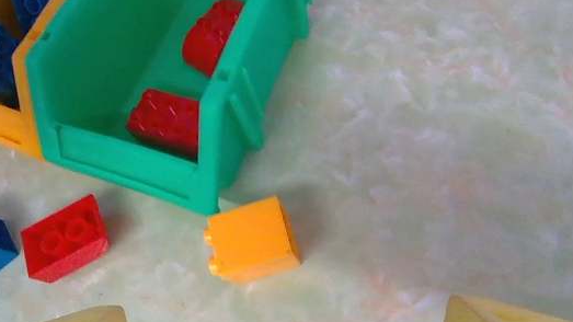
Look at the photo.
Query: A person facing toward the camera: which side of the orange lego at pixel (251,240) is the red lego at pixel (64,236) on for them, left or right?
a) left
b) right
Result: b) right
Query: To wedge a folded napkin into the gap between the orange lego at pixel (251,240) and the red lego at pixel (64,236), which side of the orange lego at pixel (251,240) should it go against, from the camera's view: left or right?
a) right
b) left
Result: b) left
